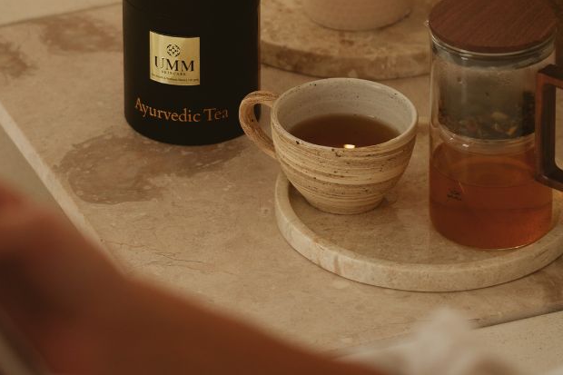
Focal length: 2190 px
- I need to know which is nearer the camera, the wooden teapot lid at x=492, y=22 or the stone candle coaster at x=350, y=47.
Options: the wooden teapot lid | the stone candle coaster
- the wooden teapot lid
- Distance of the wooden teapot lid at x=492, y=22 relative to the ceramic cup at x=335, y=163?
Options: 0.12m | 0.06m
- 0.12m
- Estimate depth: the black tea canister.
Options: 0.64m | 0.30m | 0.14m | 1.35m
- 1.35m
- How far into the scene is the ceramic cup, counting from the camera?
Options: 1.84m | 1.27m | 2.66m | 3.85m
- 1.27m
- what's the real distance point x=383, y=154 to the stone candle coaster at x=350, y=47
Options: 0.49m | 0.22m | 0.05m | 0.10m
- 0.22m
